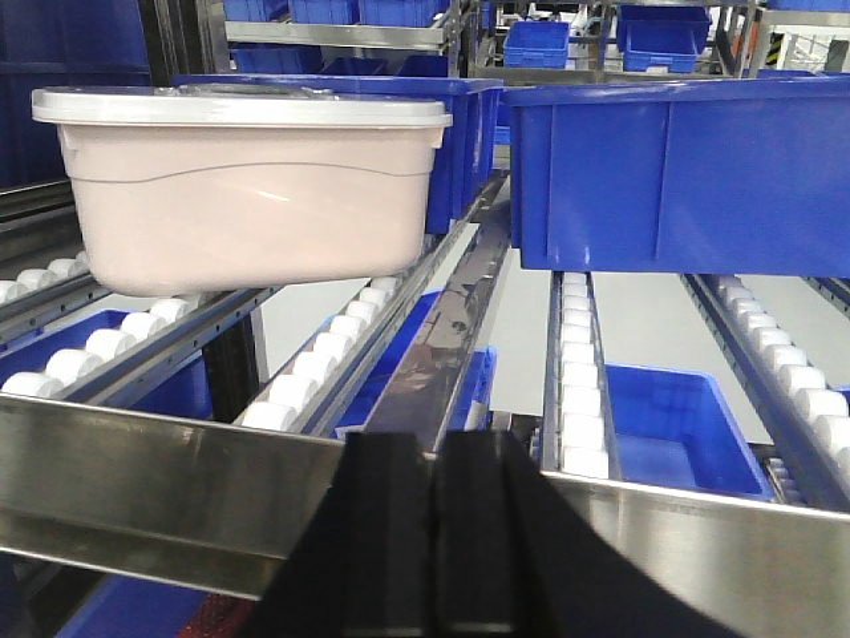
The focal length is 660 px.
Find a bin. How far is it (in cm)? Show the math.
Pixel: (254, 186)
Endpoints: (73, 193), (428, 187)
Size in pixels = √((428 − 73)² + (193 − 187)²) = 355 px
Real size ≈ 27.1 cm
Depth = focal length × real size / size in pixels = 660 × 27.1 / 355 = 50.4 cm
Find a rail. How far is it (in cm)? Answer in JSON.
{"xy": [161, 480], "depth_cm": 31.4}
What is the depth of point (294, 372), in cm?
41.5
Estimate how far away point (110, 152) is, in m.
0.45
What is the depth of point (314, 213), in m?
0.52
